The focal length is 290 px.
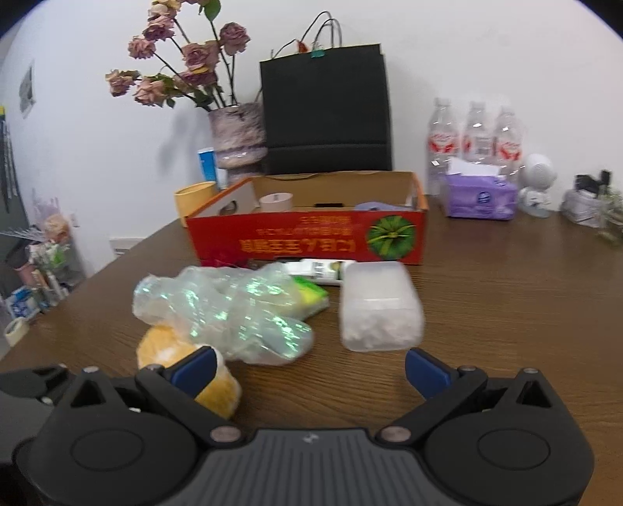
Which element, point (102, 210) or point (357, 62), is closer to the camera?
point (357, 62)

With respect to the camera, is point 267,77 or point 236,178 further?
point 236,178

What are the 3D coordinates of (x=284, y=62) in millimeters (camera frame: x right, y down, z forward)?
(-55, -435, 454)

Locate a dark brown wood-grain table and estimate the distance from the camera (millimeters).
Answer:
(506, 296), 271 millimeters

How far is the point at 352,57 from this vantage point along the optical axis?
41.0 centimetres

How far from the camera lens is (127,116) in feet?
2.483

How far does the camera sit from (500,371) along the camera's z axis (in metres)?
0.193

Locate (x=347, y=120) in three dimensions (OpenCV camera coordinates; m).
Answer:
(0.067, -0.301, 0.480)

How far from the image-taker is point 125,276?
41.4 cm

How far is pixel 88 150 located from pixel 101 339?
1168 mm

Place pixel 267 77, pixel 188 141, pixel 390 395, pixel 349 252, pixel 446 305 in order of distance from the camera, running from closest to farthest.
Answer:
pixel 390 395
pixel 446 305
pixel 349 252
pixel 267 77
pixel 188 141

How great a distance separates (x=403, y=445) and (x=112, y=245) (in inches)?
58.84

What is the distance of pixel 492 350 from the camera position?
21.3cm

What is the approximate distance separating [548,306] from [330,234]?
27.6 cm

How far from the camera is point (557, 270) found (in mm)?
296

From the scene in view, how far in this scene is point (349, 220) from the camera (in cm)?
32.9

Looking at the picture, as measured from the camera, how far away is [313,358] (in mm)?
236

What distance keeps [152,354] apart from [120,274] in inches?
13.05
